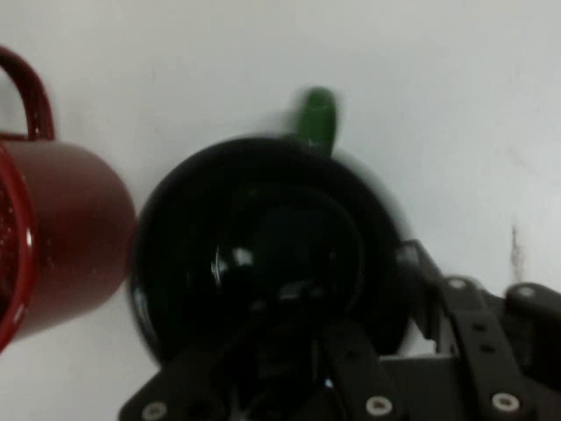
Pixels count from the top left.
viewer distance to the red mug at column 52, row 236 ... 18.6 centimetres
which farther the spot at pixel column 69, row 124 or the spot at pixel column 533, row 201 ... the spot at pixel column 69, row 124
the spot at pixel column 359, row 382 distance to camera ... 10.2 centimetres
